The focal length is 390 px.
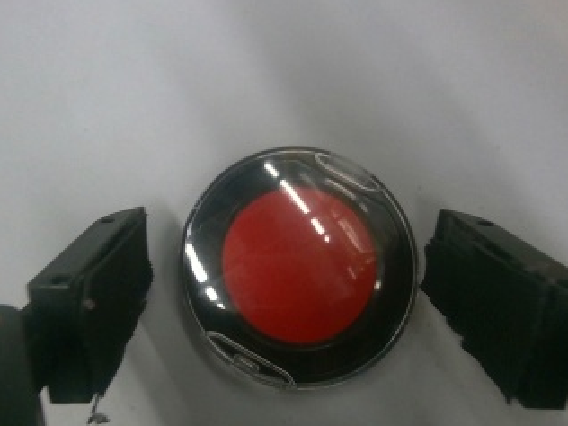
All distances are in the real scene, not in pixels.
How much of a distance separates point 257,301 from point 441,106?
8.3cm

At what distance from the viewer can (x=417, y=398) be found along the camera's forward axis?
0.106m

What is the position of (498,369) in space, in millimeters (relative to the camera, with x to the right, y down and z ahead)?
(37, 27, 72)

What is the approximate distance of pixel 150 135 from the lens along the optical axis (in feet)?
0.364

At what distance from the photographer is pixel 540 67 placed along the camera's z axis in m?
0.134

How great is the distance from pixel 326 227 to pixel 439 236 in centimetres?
2.8

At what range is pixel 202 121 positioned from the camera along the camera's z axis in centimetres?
11.4

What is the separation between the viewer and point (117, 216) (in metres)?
0.086

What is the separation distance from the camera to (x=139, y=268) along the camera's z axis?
83 millimetres

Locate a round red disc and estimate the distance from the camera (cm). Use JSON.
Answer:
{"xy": [301, 266], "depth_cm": 10.2}

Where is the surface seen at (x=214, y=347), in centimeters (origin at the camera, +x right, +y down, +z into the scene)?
(-1.7, 3.4, 9.7)

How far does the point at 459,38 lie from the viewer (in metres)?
0.133

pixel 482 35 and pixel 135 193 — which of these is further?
pixel 482 35

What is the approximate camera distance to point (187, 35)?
120mm

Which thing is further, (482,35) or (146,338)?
(482,35)

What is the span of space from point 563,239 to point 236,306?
0.098 m

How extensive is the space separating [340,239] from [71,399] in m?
0.070
